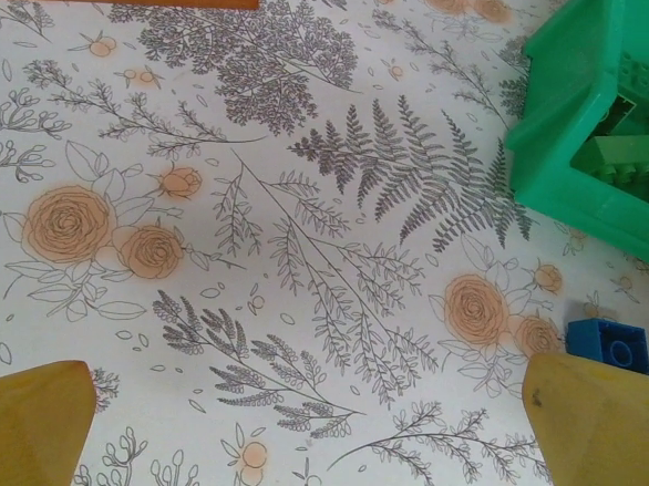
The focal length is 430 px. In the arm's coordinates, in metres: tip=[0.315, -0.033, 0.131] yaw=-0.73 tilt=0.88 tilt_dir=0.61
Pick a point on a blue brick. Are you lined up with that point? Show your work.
Blue brick: pixel (617, 344)
Spot straight below the gripper: (239, 391)
Gap right in the image ≈ 0.199 m
Gap up in the image ≈ 0.022 m
Image right, in the arm's axes = (cos(yaw), sin(yaw)) = (cos(-0.73), sin(-0.73)) = (0.745, -0.667)
Image up, in the arm's axes = (-sin(yaw), cos(yaw)) = (0.667, 0.745)
Move = gap right × image right + gap up × image up = 0.199 × (0.745, -0.667) + 0.022 × (0.667, 0.745) = (0.163, -0.116) m
New position = tip + move = (0.315, -0.033) + (0.163, -0.116) = (0.478, -0.149) m
Distance to move = √(0.163² + (-0.116)²) = 0.200 m
Lined up (within 0.02 m)? 0.200 ≥ 0.02, so no
